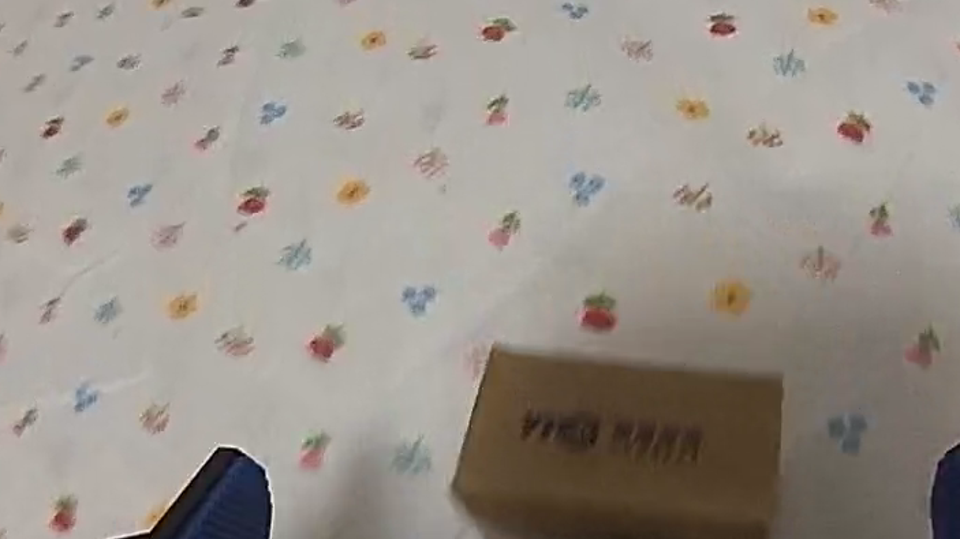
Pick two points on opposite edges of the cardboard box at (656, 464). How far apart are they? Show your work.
Real size ≈ 4.6 cm
Endpoints: (462, 443), (779, 478)
Apparent size = √((779 − 462)² + (478 − 443)²) = 319 px
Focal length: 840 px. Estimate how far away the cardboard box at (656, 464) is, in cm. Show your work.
Distance from the camera = focal length × real size ÷ apparent size = 840 × 4.6 ÷ 319 = 12.1 cm
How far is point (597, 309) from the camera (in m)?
0.163
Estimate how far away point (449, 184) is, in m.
0.184
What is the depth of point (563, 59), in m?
0.202
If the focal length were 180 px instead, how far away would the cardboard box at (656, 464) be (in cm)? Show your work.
Distance from the camera = focal length × real size ÷ apparent size = 180 × 4.6 ÷ 319 = 2.6 cm
